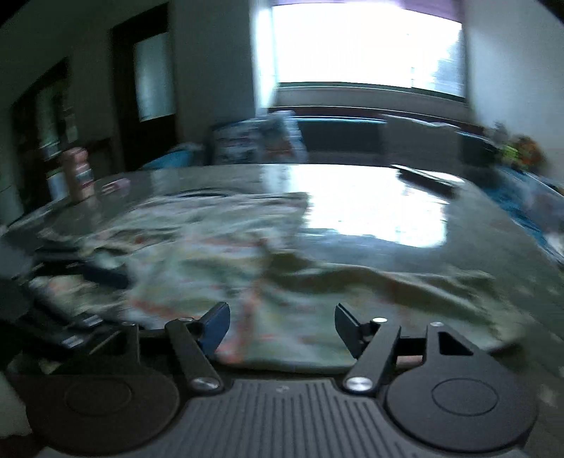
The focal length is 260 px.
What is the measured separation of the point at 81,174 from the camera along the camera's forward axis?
0.544 m

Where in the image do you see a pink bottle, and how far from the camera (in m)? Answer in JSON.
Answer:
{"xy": [79, 172], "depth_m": 0.541}

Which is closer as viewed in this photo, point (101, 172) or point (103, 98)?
point (103, 98)

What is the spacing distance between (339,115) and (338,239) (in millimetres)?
2139

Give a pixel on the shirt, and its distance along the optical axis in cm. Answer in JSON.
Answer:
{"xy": [212, 254], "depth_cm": 28.7}

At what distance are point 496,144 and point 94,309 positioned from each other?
7.776ft

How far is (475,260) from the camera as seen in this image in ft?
0.845

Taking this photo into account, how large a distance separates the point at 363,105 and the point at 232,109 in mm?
1262

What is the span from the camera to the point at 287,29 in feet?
6.798

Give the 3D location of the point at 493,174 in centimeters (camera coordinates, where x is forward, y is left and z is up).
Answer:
(141.4, -156.0, 51.4)

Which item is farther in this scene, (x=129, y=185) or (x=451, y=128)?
(x=451, y=128)

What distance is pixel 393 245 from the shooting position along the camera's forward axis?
0.987 ft

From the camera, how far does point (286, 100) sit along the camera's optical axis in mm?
2358

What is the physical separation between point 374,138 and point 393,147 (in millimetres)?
160

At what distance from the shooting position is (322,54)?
2.161 metres

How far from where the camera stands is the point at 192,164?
1761 mm

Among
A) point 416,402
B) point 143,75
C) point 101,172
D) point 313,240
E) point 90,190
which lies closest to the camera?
point 416,402

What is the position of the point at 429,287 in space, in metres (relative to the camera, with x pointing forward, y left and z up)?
(0.214, -0.137, -0.040)

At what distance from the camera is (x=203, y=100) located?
1.946m
